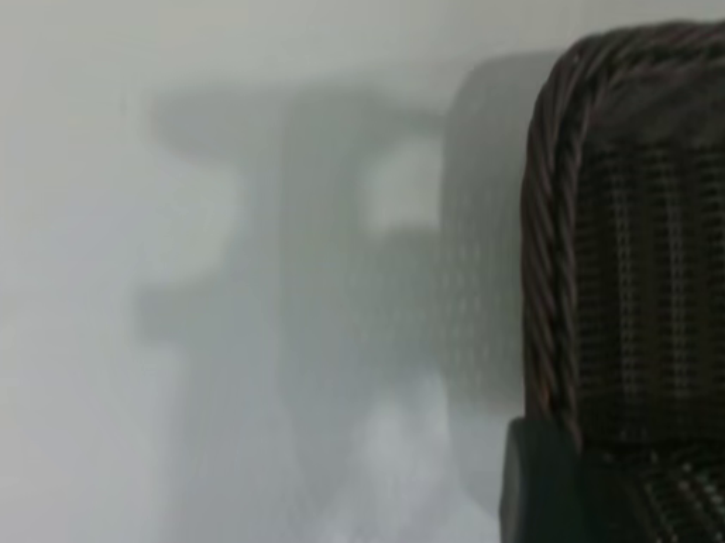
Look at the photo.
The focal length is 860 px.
the surface at <30, 71> depth estimate (cm) = 34
the surface at <122, 26> distance from viewpoint (cm) = 34
distance from camera to the surface at <460, 88> (cm) = 36
the surface at <85, 72> depth value (cm) = 34
depth at the surface at <638, 375> (cm) = 36
the surface at <116, 378> z distance from camera (cm) = 35
the surface at <171, 308> camera range (cm) = 35
